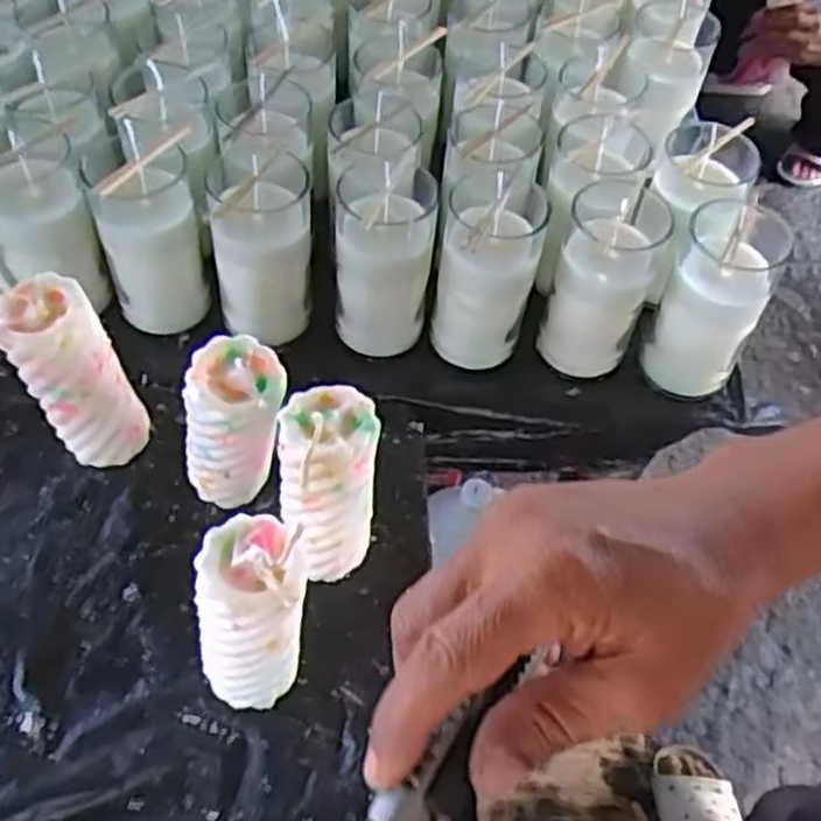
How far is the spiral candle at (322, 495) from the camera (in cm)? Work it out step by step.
Edges: (332, 385), (319, 581)
True size ~ 11.6 cm
Size in pixels = sqrt((332 - 319)**2 + (581 - 385)**2) = 196 px
Focal length ~ 870 px
Depth = focal length * true size / size in pixels = 870 * 11.6 / 196 = 51.5 cm
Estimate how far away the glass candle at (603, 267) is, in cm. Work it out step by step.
Edges: (632, 182), (577, 378)
True size ~ 14.7 cm
Size in pixels = sqrt((632 - 577)**2 + (378 - 182)**2) = 204 px
Depth = focal length * true size / size in pixels = 870 * 14.7 / 204 = 62.7 cm
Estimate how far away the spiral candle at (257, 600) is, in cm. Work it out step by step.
Edges: (248, 514), (248, 709)
True size ~ 10.3 cm
Size in pixels = 709 - 514 = 195 px
Depth = focal length * true size / size in pixels = 870 * 10.3 / 195 = 46.0 cm
